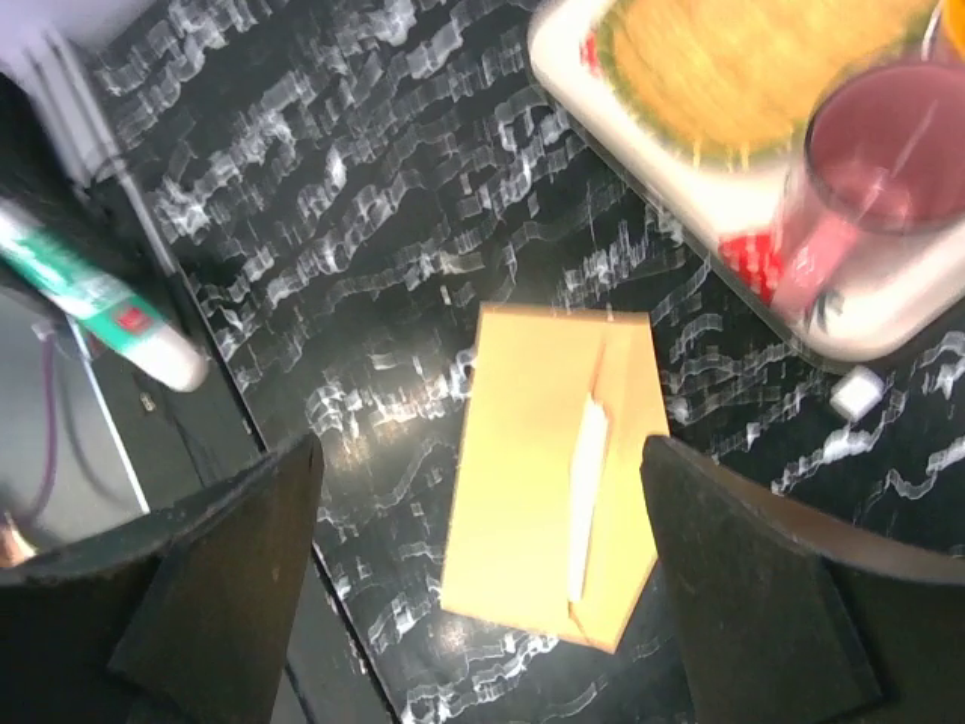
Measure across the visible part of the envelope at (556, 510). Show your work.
Physical size ~ 22.4 cm
Endpoints: (539, 631), (586, 313)
Size in pixels = sqrt((586 - 539)**2 + (631 - 313)**2) = 321 px
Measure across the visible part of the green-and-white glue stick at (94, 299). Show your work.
Physical size ~ 1.9 cm
Endpoints: (78, 321), (112, 277)
Size in pixels = sqrt((112 - 78)**2 + (321 - 277)**2) = 56 px
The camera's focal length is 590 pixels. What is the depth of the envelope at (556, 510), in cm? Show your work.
Distance = focal length * physical size / size in pixels = 590 * 22.4 / 321 = 41.2 cm
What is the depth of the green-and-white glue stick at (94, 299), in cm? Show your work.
Distance = focal length * physical size / size in pixels = 590 * 1.9 / 56 = 20.0 cm
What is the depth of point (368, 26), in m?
0.523
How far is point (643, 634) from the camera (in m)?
0.385
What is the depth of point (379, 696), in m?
0.431
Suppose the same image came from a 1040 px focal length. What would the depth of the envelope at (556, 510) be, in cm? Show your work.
Distance = focal length * physical size / size in pixels = 1040 * 22.4 / 321 = 72.6 cm
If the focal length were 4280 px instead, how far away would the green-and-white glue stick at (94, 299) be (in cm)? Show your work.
Distance = focal length * physical size / size in pixels = 4280 * 1.9 / 56 = 145.2 cm
